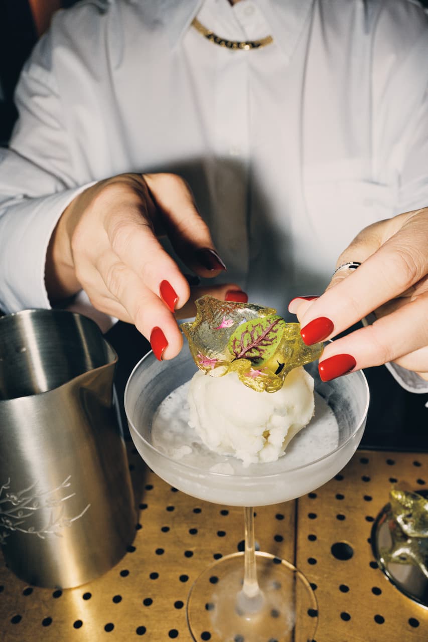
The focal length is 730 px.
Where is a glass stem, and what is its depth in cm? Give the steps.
Position in the image: (250, 556)
Endpoints: (247, 506), (251, 597)
Size in the image = sqrt((251 - 247)^2 + (597 - 506)^2) = 91 px
Physical size: about 4.4 cm
Distance from the camera = focal length * physical size / size in the image = 730 * 4.4 / 91 = 35.3 cm
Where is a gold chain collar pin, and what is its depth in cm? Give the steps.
Position in the image: (228, 42)
Endpoints: (191, 25), (270, 43)
Size in the image = sqrt((270 - 191)^2 + (43 - 25)^2) = 81 px
Physical size: about 5.2 cm
Distance from the camera = focal length * physical size / size in the image = 730 * 5.2 / 81 = 46.9 cm
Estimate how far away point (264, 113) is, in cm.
48.3
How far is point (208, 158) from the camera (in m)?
0.502
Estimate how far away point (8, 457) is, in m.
0.323
